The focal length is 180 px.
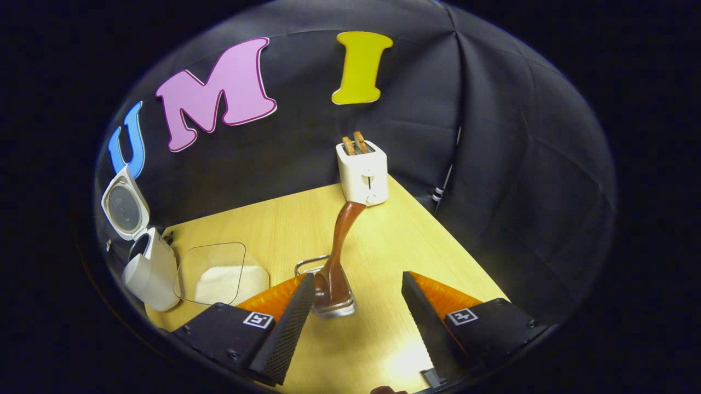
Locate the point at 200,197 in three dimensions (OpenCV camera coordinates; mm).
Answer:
(-554, -22, 479)

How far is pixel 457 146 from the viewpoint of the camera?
0.536 meters

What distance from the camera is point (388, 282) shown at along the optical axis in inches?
11.48

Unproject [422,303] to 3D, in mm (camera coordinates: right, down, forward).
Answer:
(45, 72, 88)

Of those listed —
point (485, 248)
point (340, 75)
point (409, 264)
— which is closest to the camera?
point (409, 264)

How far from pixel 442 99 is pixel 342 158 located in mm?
420

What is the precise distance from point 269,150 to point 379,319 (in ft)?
1.825

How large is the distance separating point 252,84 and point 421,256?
59.8 cm

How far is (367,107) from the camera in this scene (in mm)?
490

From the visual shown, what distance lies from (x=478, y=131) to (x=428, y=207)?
1.444ft

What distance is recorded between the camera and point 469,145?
0.465 meters

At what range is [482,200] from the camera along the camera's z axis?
1.584 ft

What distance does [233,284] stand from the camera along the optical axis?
10.84 inches

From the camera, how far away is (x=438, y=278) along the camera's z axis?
0.904ft

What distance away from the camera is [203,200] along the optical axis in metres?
0.494

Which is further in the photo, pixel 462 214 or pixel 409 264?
pixel 462 214

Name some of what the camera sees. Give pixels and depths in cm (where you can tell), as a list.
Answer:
- white toaster (363, 172): 44.1 cm
- wooden spoon (338, 238): 22.2 cm
- chopstick holder (337, 311)
- wooden table (394, 230): 41.4 cm

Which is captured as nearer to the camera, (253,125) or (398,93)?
(253,125)
